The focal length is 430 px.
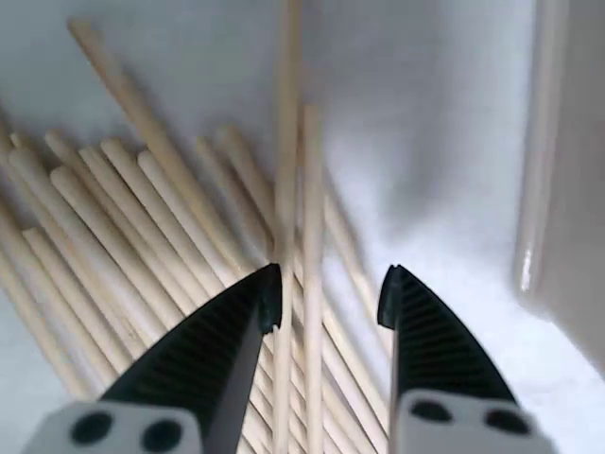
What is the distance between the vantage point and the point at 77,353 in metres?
0.164

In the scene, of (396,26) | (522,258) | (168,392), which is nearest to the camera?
(168,392)

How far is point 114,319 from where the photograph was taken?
15.5 cm

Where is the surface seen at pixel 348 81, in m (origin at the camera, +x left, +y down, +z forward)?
(-0.015, -0.040, 0.122)

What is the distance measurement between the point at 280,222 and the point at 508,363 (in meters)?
0.103

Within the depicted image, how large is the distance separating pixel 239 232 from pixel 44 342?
3.35 inches

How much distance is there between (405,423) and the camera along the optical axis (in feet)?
0.246

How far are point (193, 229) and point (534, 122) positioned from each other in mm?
110

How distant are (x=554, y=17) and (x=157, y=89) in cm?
11.2

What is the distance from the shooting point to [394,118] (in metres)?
0.126

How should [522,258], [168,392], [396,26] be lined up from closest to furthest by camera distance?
[168,392], [396,26], [522,258]

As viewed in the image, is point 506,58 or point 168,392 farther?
point 506,58

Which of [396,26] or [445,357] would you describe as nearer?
[445,357]

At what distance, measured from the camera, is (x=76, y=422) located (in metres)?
0.074

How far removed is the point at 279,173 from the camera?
133 millimetres

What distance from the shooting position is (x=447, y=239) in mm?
142

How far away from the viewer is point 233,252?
5.72 inches

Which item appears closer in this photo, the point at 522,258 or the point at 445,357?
the point at 445,357

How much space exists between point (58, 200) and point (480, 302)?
0.476 feet

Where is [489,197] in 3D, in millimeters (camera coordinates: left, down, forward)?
(-61, -8, 137)

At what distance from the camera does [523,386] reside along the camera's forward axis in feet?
0.546

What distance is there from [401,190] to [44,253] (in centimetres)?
12.0

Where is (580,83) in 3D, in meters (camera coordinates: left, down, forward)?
(-0.081, -0.039, 0.122)
